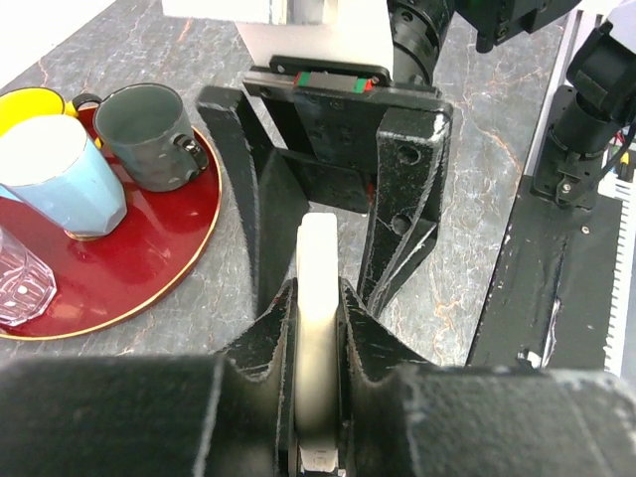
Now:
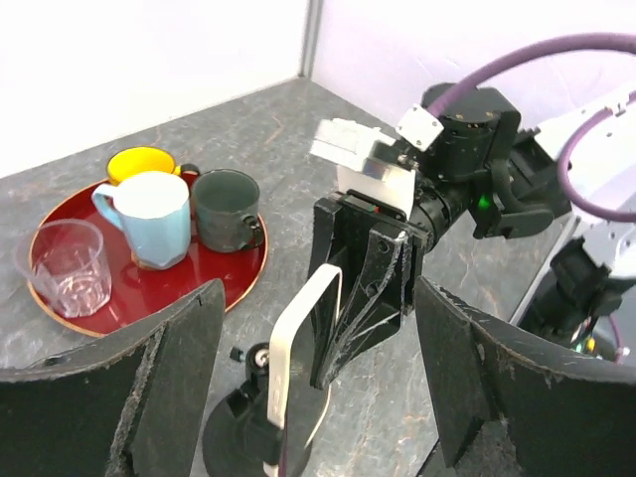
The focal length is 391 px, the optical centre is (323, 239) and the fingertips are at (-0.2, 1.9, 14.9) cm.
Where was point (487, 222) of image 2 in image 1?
[494, 17]
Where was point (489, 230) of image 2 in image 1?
[500, 30]
